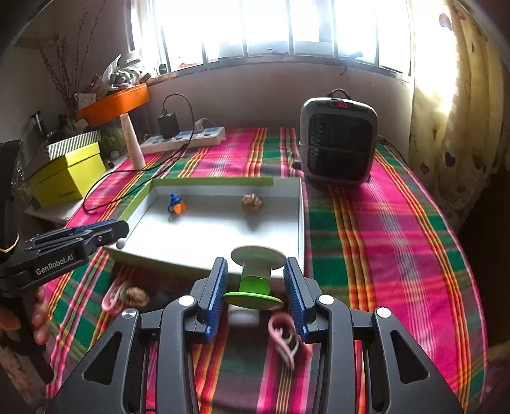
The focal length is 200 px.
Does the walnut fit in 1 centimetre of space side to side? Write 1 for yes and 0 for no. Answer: 0
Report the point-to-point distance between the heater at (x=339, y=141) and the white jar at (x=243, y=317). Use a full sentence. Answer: The vector from the heater to the white jar has a length of 24.6 centimetres.
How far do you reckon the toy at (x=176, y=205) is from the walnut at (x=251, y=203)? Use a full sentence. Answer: The real-world distance between the toy and the walnut is approximately 11.0 centimetres.
